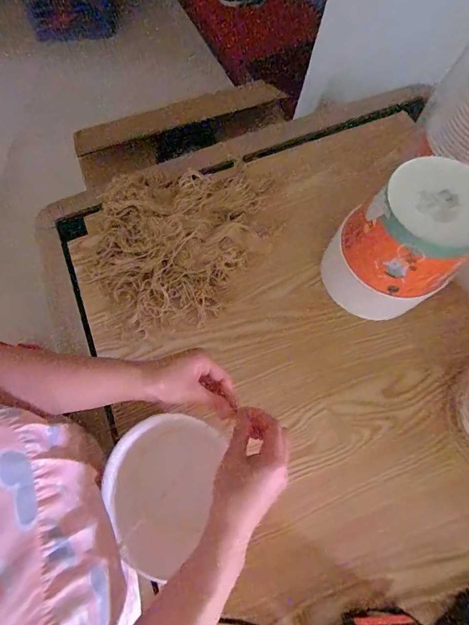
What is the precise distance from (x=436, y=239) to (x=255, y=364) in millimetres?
308

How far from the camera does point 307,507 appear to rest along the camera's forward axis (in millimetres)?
607

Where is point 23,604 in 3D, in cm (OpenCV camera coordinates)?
(-14.2, 18.7, 27.2)

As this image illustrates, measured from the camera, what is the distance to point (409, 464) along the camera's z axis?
2.090 feet

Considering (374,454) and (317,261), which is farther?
(317,261)

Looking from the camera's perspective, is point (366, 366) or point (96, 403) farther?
point (366, 366)

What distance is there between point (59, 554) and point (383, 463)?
46.4 cm

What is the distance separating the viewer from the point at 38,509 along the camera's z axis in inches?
12.58

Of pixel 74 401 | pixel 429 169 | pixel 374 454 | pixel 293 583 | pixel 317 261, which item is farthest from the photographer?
pixel 317 261

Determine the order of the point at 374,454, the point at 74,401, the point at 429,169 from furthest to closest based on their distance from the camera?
the point at 374,454 > the point at 429,169 > the point at 74,401

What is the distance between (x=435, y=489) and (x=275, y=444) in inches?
12.83

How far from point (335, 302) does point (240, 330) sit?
0.172m

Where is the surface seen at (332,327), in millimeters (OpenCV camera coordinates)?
(154, 12, 682)

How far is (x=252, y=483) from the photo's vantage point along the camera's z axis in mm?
416

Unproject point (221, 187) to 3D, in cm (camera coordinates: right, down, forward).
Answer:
(-2.8, -23.7, 68.6)

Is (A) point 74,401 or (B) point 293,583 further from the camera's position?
(B) point 293,583

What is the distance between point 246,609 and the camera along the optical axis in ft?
1.844

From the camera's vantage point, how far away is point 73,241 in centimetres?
69.2

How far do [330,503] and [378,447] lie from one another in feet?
0.350

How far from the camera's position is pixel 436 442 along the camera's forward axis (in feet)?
2.130

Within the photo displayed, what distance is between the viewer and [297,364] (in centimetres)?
65.1

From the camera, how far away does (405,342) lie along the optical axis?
2.232 ft

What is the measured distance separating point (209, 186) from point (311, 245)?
0.706 feet
